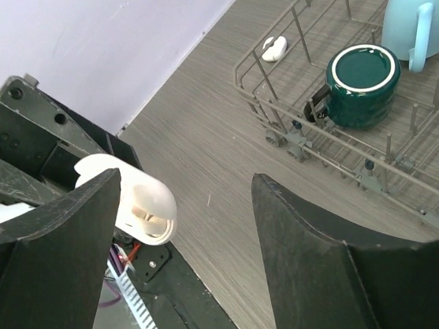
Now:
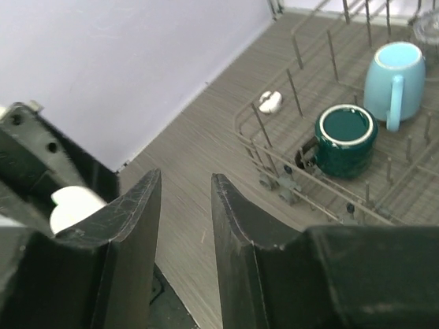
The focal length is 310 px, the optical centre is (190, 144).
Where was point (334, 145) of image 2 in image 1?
[349, 93]
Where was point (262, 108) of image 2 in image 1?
[265, 56]
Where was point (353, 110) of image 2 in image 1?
[371, 50]
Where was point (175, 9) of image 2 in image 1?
out of view
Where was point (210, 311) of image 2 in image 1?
[220, 275]
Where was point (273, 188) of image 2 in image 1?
[281, 144]
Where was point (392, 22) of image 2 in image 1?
out of view
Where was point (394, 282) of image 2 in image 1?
on the gripper
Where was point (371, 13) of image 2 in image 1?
out of view
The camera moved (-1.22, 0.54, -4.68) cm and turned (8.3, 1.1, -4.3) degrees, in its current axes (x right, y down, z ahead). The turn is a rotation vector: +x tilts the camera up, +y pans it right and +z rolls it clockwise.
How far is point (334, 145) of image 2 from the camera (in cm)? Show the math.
Same point in image 1: (349, 93)
Lens distortion: small
Without the rotation = (349, 93) rotated by (-8.3, -1.1, 4.3) degrees = (342, 150)
Disparity in x = 342 - 334 = 8 px, too small to triangulate
Estimated depth ≈ 42.3 cm
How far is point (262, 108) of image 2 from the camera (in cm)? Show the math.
Same point in image 1: (265, 56)
Lens distortion: small
Without the rotation = (265, 56) rotated by (-8.3, -1.1, 4.3) degrees = (261, 109)
Disparity in x = 261 - 262 = -1 px, too small to triangulate
Estimated depth ≈ 67.0 cm
